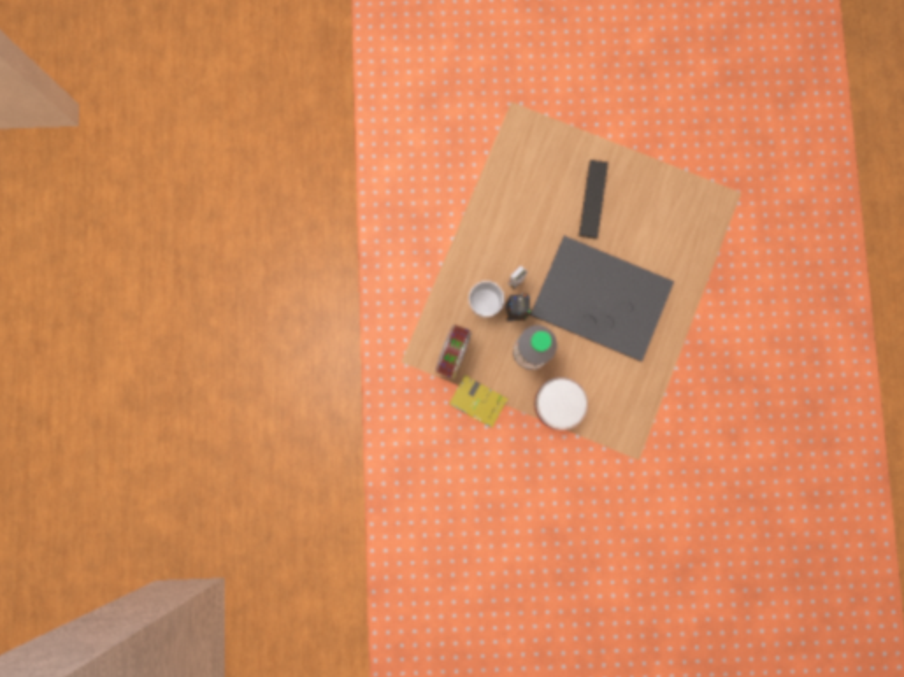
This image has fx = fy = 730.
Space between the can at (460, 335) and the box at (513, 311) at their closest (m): 0.067
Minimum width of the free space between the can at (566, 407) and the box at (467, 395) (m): 0.044
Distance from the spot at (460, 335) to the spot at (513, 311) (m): 0.093
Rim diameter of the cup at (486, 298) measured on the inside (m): 0.055
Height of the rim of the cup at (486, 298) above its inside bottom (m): 0.040
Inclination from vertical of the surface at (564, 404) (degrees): 90
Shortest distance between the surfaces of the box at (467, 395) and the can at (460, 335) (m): 0.014
